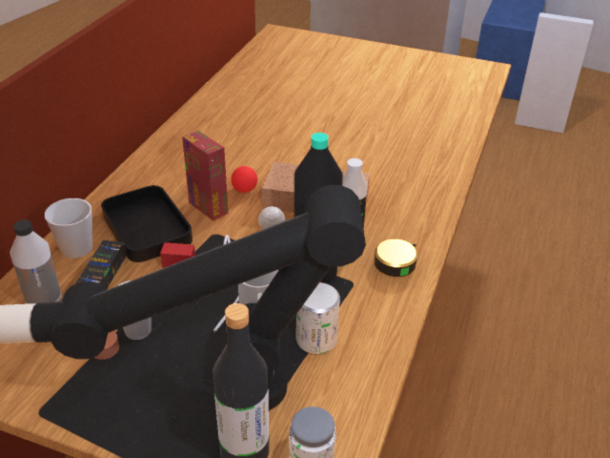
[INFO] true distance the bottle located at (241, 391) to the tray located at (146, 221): 0.68 m
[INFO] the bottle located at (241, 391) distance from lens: 0.98 m
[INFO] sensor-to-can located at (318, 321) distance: 1.22 m
